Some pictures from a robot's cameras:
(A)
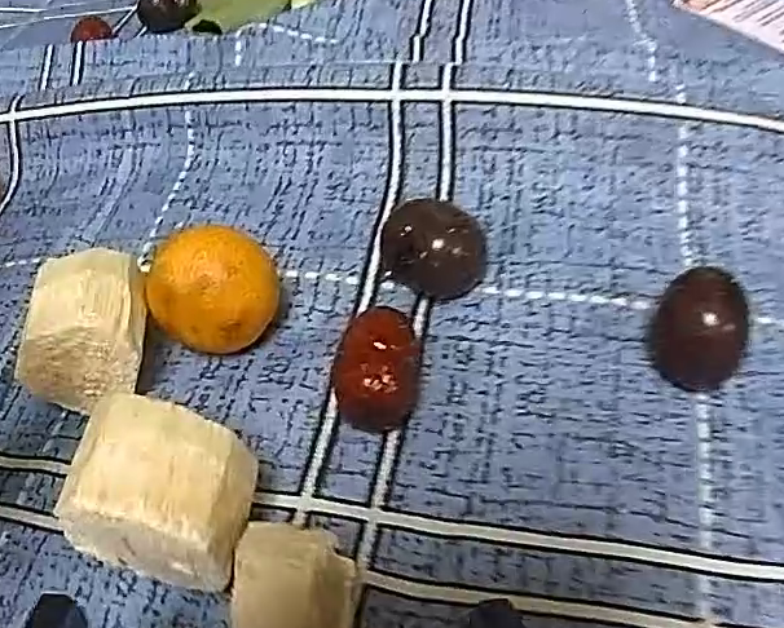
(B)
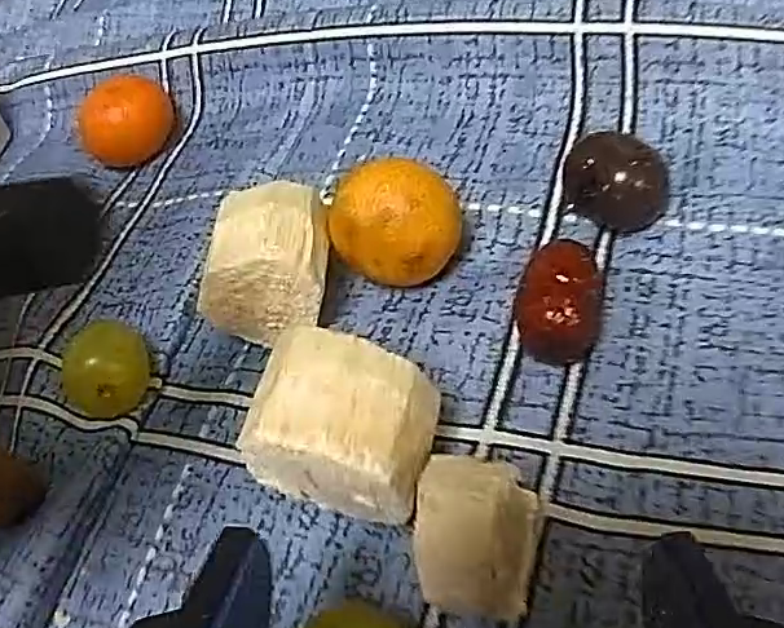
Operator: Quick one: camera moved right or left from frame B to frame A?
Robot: right
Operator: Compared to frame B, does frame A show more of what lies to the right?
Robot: yes
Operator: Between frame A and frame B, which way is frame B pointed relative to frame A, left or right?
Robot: left
